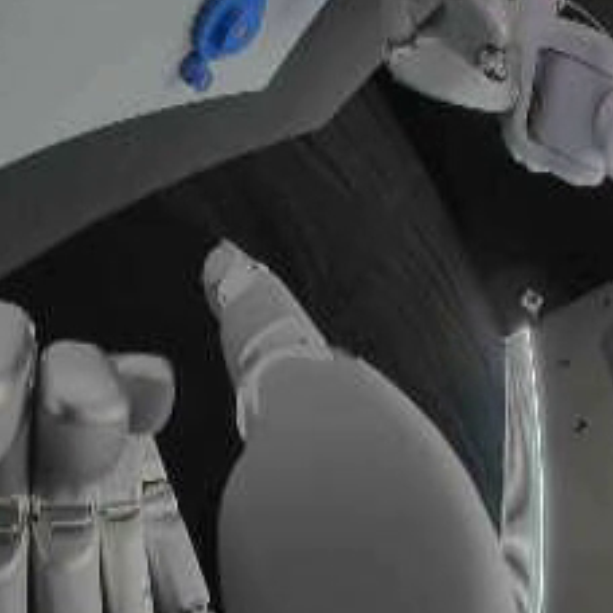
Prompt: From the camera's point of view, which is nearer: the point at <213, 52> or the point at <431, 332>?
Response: The point at <213, 52>

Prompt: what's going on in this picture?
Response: a grey robot hand with its fingers and thumb showing is over a dark area, with a small blue object on a pale surface near the top and another grey robotic-looking part at the top right.

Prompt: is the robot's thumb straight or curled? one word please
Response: straight

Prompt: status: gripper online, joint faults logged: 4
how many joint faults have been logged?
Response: there have been 4 joint faults logged.

